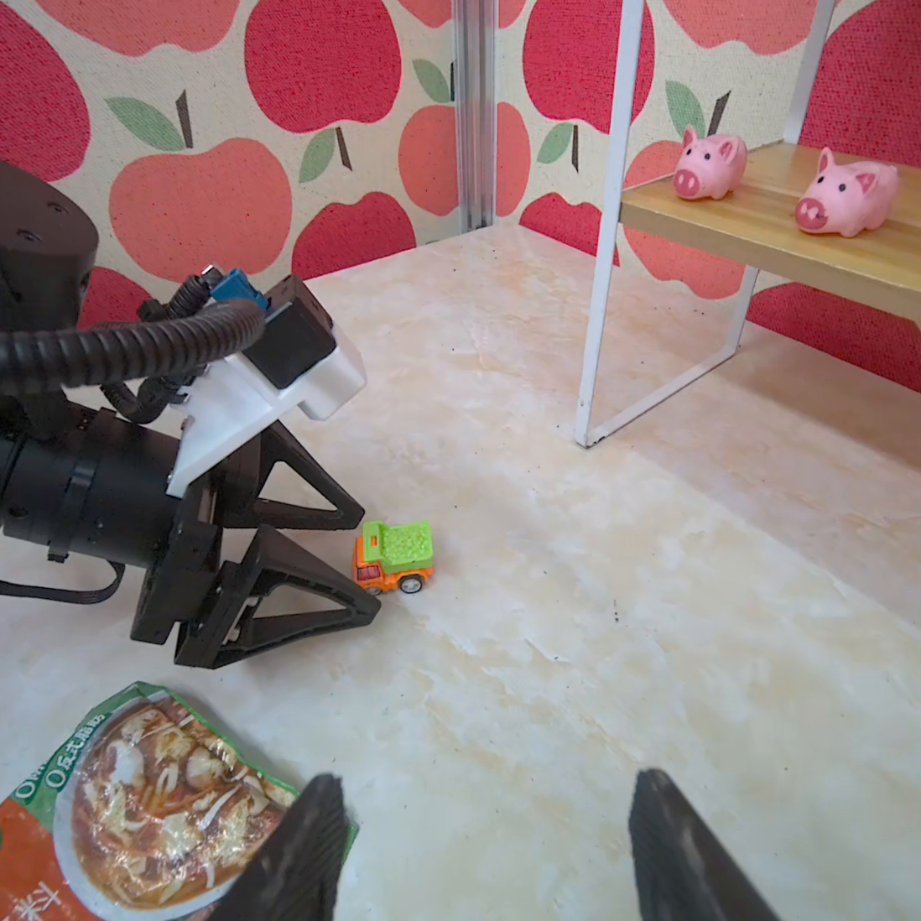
Along the image's horizontal, which way should someone push the packet located at (83,882) to move it toward the truck, right or left? right
If this photo were flipped left to right, would the packet located at (83,882) appear to the right or left of the truck? right
If someone wrongly assumed the packet located at (83,882) and the truck were equally far from the camera, would they underestimate or overestimate how big the packet located at (83,882) is compared with the truck? overestimate
